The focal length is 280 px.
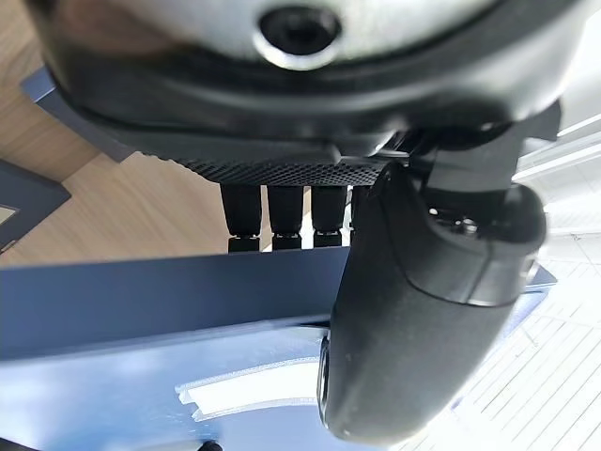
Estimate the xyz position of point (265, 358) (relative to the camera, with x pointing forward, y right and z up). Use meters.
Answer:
(0.121, -0.021, -0.052)

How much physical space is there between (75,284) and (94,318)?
0.018 metres

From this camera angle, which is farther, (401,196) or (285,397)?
(285,397)

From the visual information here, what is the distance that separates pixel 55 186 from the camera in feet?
1.653

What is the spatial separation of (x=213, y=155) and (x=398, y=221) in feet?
0.158

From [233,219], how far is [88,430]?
131mm

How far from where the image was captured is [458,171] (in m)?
0.060

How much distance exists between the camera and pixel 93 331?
0.102 meters

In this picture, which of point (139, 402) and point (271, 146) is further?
point (139, 402)

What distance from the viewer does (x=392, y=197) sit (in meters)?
0.070

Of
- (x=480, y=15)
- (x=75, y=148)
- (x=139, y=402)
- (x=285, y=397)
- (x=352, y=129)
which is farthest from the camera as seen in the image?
(x=75, y=148)

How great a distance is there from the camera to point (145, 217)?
0.581 meters

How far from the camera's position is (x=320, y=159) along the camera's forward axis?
6.9 centimetres

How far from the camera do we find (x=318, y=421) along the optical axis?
184 mm

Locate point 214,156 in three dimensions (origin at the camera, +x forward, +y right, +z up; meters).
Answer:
(0.070, -0.025, 0.020)

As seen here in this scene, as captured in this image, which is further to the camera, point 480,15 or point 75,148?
point 75,148

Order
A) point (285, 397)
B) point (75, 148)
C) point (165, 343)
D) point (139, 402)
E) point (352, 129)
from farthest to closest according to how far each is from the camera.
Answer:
point (75, 148) > point (285, 397) > point (139, 402) > point (165, 343) > point (352, 129)

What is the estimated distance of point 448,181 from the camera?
0.062m

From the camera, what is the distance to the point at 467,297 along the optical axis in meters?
0.064

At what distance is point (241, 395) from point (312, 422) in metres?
0.065

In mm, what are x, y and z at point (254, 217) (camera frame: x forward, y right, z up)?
(156, -33, 10)

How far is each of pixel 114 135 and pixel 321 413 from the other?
0.120 meters

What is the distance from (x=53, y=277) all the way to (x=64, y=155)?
521 mm
